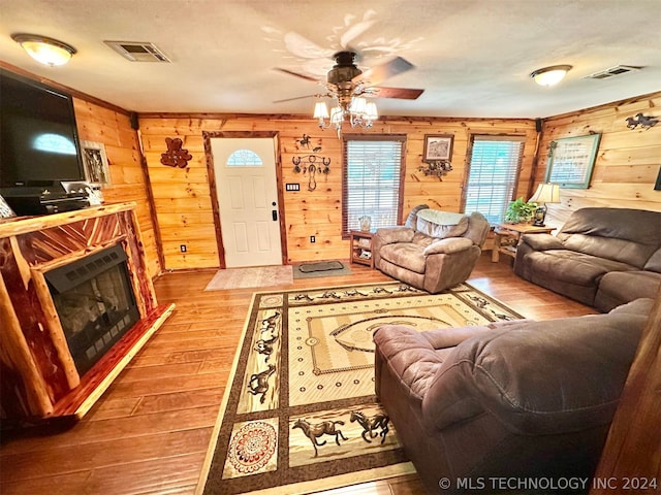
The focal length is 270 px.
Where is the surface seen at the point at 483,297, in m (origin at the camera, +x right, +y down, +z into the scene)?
(1.82, 0.59, 3.19)

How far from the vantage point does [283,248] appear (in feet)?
14.6

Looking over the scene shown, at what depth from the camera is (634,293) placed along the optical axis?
2488 millimetres

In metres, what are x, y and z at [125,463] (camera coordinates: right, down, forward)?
(-1.09, 1.15, 1.42)

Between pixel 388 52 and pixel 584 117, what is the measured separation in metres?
3.82

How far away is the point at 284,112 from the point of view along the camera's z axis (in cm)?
390

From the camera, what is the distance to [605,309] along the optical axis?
108 inches

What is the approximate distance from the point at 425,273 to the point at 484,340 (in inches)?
104

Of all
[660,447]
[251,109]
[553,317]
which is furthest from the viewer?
[251,109]

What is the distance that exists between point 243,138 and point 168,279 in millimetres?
2351

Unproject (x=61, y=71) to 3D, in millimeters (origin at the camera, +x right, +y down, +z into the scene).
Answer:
(-2242, -1468, 2242)

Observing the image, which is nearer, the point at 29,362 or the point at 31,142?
the point at 29,362

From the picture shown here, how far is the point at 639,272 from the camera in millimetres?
2707

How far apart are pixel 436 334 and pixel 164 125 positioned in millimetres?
4337

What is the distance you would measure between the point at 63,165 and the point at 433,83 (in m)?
3.27

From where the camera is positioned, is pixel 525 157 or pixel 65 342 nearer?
pixel 65 342

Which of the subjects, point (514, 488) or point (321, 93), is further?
point (321, 93)

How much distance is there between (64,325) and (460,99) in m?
4.38

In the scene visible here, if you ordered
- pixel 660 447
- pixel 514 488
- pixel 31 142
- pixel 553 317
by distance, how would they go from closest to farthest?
pixel 660 447, pixel 514 488, pixel 31 142, pixel 553 317

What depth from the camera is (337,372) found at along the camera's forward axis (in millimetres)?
2029

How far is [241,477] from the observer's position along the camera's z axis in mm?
1335

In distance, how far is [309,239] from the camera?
453 centimetres

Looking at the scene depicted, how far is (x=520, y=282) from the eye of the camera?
3623mm
